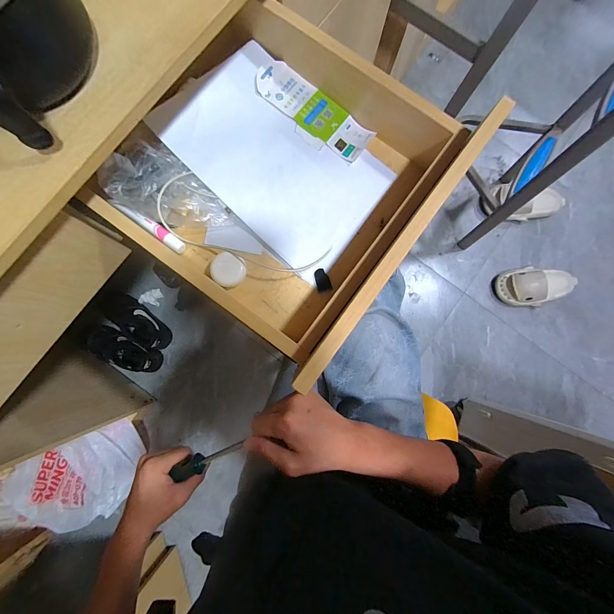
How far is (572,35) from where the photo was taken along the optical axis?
124.1 cm

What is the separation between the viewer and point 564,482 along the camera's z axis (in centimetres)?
27.7

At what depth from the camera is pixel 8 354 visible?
0.364 meters

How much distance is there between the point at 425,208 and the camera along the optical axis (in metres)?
0.300

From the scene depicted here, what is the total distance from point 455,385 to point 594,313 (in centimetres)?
55.1

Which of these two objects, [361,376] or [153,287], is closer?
[361,376]

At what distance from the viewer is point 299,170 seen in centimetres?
41.2

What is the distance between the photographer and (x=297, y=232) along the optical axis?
0.412 meters

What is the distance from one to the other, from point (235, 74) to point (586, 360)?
4.314 ft

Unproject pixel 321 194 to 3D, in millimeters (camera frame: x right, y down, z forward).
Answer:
(21, -162, 413)

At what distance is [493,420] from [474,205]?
74.6 centimetres

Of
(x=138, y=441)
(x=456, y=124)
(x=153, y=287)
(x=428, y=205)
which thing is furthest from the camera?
(x=153, y=287)

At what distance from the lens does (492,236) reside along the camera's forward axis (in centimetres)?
104.2

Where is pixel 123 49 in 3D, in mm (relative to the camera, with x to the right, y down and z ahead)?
(-185, -260, 290)

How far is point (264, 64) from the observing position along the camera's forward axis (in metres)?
0.419

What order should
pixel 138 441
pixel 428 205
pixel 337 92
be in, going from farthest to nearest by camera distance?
pixel 138 441, pixel 337 92, pixel 428 205

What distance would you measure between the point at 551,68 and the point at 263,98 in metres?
1.385

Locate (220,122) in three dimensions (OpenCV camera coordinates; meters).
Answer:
(-0.123, -0.263, 0.409)

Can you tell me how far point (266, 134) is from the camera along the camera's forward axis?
413 millimetres

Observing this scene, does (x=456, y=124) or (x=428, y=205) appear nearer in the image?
(x=428, y=205)

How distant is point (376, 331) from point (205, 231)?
0.955ft

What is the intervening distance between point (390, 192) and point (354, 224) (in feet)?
0.258

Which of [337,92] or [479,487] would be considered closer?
[479,487]
